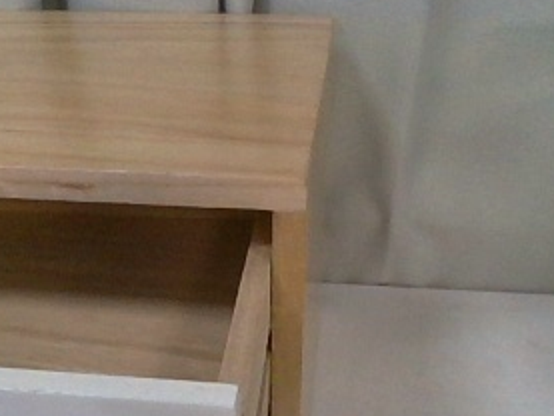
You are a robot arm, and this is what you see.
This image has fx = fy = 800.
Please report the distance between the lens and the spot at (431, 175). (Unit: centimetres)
57

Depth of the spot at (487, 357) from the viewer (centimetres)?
54

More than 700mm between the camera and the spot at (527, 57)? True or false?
false

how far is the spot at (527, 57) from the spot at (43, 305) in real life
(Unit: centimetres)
35

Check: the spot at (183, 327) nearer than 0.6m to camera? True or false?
true

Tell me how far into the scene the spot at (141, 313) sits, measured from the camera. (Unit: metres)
0.34

